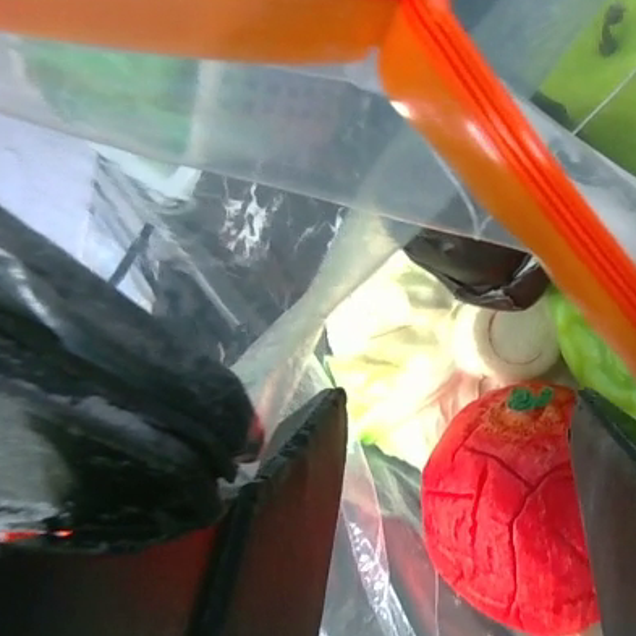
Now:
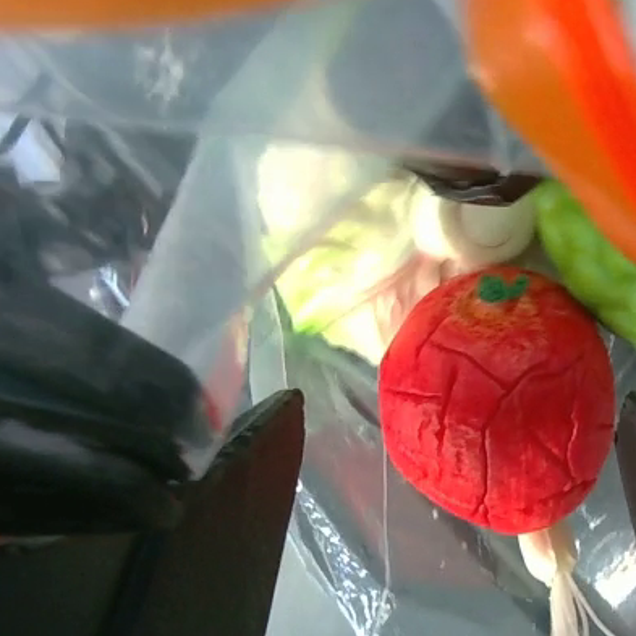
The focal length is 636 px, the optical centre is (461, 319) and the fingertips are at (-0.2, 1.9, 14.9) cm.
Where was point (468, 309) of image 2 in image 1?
[499, 418]
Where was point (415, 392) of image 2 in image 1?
[450, 491]
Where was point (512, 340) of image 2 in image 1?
[536, 443]
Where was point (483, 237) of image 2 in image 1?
[513, 354]
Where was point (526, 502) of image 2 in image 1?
[555, 601]
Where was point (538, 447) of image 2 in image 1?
[562, 544]
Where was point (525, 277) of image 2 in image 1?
[550, 389]
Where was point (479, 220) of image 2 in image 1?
[509, 339]
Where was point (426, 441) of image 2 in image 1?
[461, 538]
